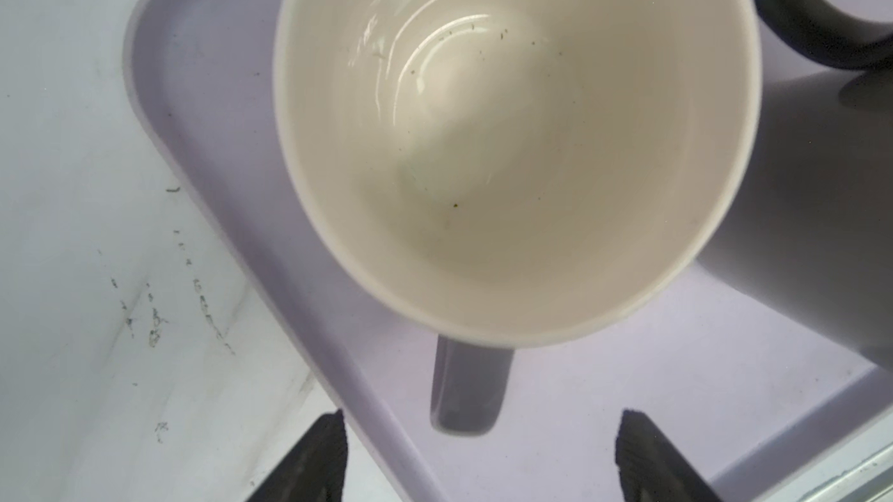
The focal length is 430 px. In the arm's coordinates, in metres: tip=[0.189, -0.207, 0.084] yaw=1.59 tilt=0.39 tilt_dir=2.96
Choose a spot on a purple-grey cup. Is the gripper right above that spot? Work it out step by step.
Purple-grey cup: at (513, 87)
Going straight down, the gripper lands at: (482, 423)
Error right in the picture ~ 0.016 m
Error up in the picture ~ 0.081 m
Picture right, in the arm's axes = (cos(yaw), sin(yaw)) = (cos(1.59), sin(1.59)) = (-0.019, 1.000)
Picture up, in the arm's axes = (-sin(yaw), cos(yaw)) = (-1.000, -0.019)
Move = error right * picture right + error up * picture up = 0.016 * (-0.019, 1.000) + 0.081 * (-1.000, -0.019) = (-0.081, 0.014) m
Goal = tip + move = (0.189, -0.207) + (-0.081, 0.014) = (0.108, -0.193) m
Distance to move = sqrt((-0.081)**2 + 0.014**2) = 0.082 m
Lined up (within 0.02 m)? 0.082 >= 0.02, so no
